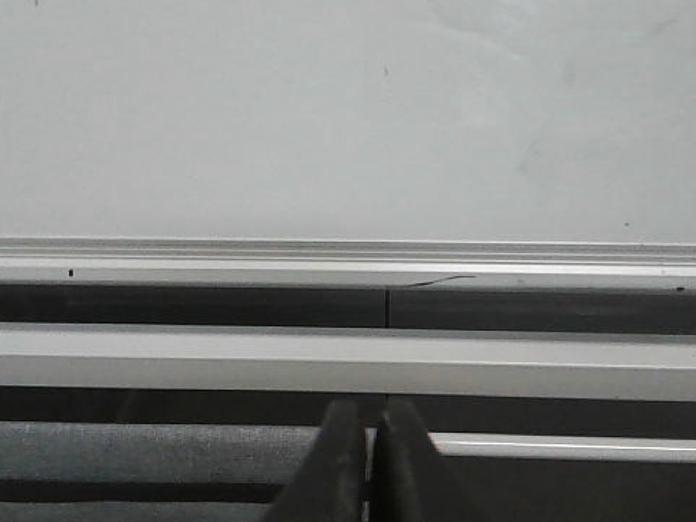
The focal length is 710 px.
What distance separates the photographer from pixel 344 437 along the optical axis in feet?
0.32

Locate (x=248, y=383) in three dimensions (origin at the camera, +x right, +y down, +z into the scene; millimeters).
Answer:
(-41, 50, 293)

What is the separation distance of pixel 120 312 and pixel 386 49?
0.15 meters

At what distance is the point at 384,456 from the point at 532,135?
0.15m

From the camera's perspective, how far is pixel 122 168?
240mm

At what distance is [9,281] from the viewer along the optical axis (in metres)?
0.27

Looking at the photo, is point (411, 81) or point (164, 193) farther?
point (164, 193)

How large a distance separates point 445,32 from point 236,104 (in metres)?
0.07

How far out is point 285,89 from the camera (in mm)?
220

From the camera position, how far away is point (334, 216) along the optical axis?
0.25 m

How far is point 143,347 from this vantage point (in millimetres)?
287

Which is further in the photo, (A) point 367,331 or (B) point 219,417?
(B) point 219,417

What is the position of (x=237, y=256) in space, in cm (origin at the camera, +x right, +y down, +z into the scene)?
(-4.0, -0.2, 26.0)

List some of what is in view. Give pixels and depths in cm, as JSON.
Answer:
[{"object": "rail", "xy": [370, 261], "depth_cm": 25.7}]

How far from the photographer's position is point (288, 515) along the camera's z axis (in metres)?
0.08

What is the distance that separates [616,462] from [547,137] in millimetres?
178

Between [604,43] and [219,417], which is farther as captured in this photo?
[219,417]

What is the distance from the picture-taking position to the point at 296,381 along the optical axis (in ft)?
0.96
